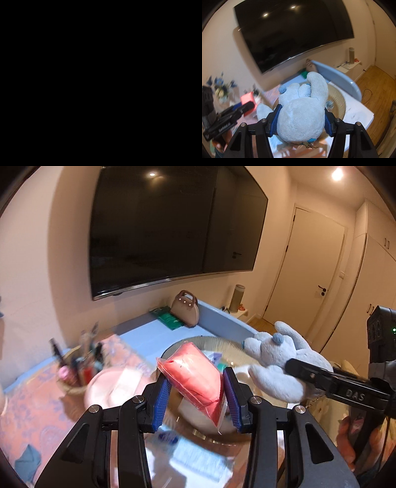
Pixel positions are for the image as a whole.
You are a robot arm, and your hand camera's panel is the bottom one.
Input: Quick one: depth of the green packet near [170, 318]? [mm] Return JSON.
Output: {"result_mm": 530}
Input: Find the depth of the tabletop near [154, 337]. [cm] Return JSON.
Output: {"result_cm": 44.7}
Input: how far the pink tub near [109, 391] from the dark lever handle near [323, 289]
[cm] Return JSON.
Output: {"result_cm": 244.3}
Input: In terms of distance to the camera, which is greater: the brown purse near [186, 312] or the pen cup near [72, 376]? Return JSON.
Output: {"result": "brown purse"}
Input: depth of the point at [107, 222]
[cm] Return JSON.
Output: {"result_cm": 19.1}
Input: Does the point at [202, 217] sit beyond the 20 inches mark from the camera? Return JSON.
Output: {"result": false}
